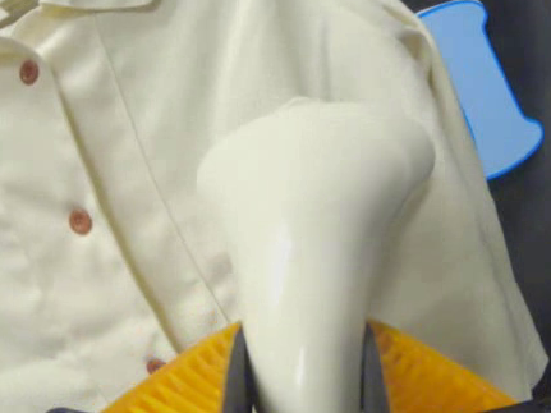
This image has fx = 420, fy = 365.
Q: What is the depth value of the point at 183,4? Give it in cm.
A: It's roughly 20.7 cm from the lens.
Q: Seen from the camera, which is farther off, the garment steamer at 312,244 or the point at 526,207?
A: The point at 526,207, I'd say.
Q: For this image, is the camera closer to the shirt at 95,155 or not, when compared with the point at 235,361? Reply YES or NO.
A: NO.
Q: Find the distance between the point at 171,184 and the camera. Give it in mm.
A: Approximately 203 mm.
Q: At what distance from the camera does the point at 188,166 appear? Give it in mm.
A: Somewhere near 204 mm.
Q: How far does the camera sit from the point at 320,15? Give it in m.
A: Depth: 0.207 m.
